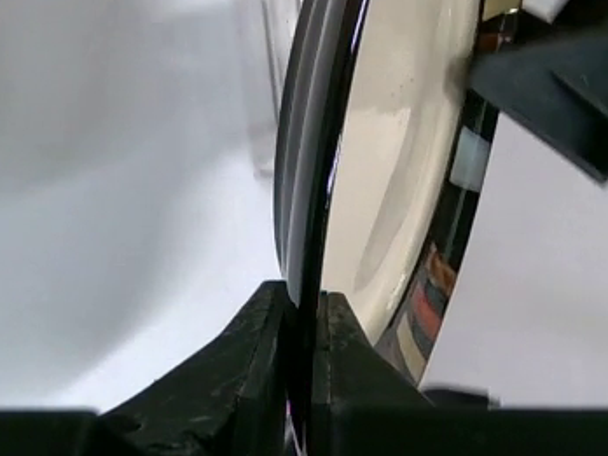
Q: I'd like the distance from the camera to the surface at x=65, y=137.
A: 319 mm
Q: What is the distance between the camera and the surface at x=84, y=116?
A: 331 mm
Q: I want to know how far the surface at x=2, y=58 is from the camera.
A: 284 mm
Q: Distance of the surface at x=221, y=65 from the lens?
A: 458 mm
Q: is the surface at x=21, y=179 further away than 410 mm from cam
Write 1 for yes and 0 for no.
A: 0
